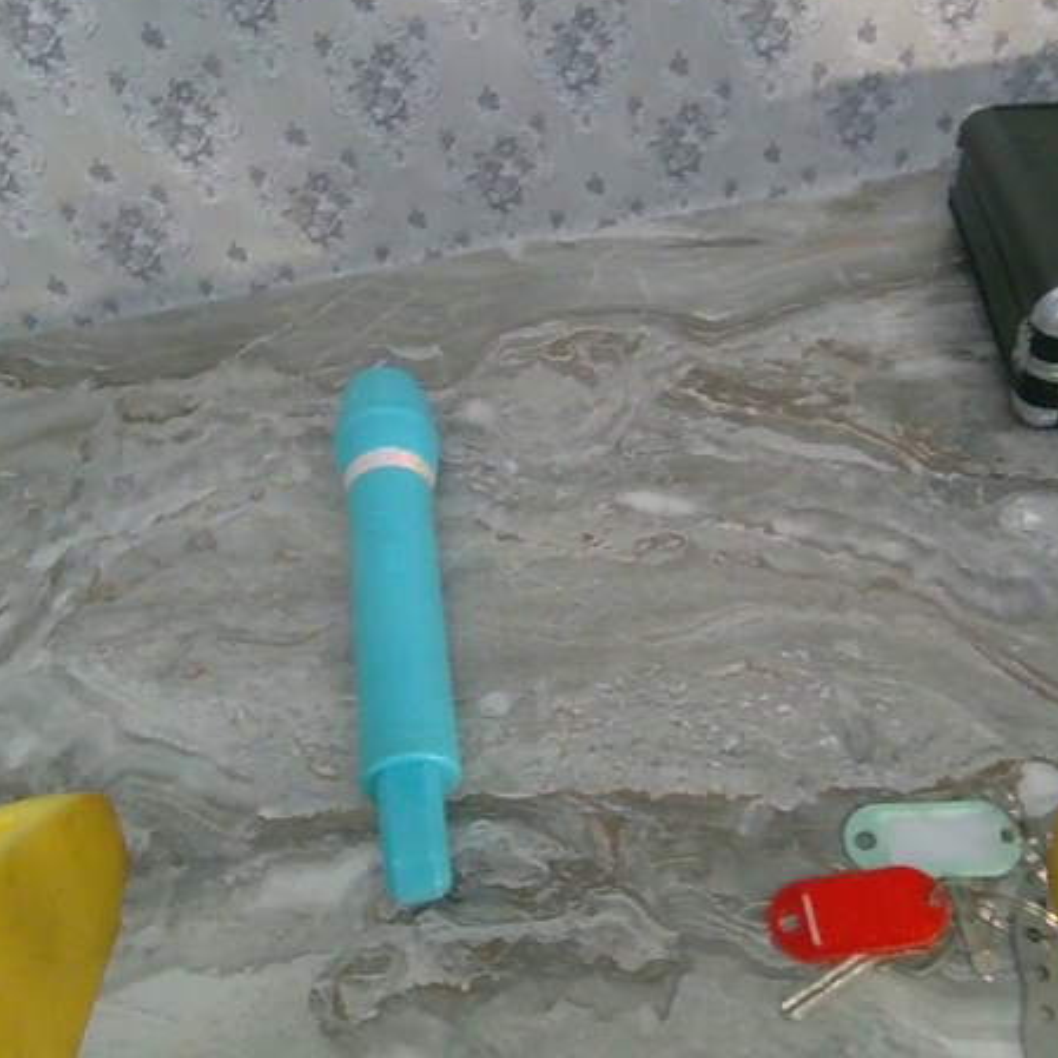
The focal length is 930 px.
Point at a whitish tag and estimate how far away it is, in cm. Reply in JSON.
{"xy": [929, 835], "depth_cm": 27.3}
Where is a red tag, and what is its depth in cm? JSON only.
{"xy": [856, 913], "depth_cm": 25.7}
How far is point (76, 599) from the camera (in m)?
0.392
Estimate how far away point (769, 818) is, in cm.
28.3
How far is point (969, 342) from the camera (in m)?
0.445
